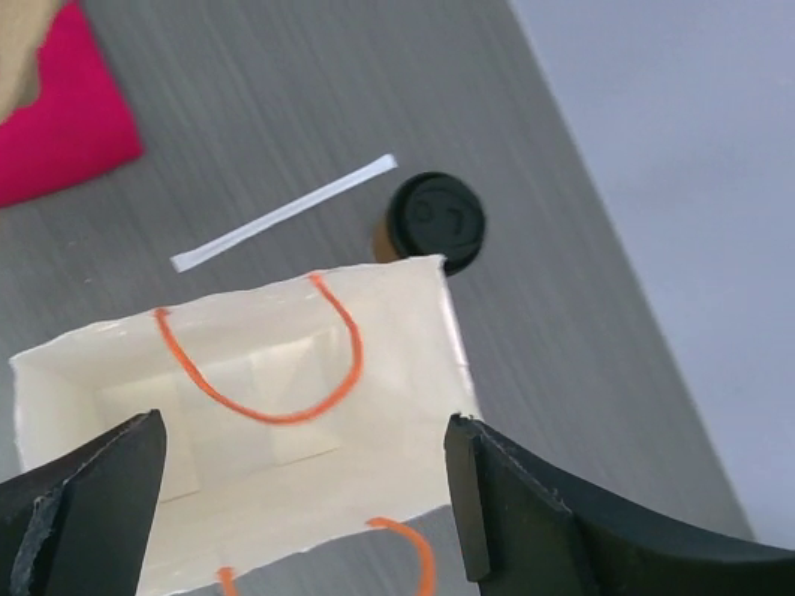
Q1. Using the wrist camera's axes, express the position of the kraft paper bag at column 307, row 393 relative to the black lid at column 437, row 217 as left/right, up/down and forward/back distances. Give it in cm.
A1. 11 to the left, 15 down and 7 forward

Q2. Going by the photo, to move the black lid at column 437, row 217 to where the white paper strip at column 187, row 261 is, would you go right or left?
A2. left

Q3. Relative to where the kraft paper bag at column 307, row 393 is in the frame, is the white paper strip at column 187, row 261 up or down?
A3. up

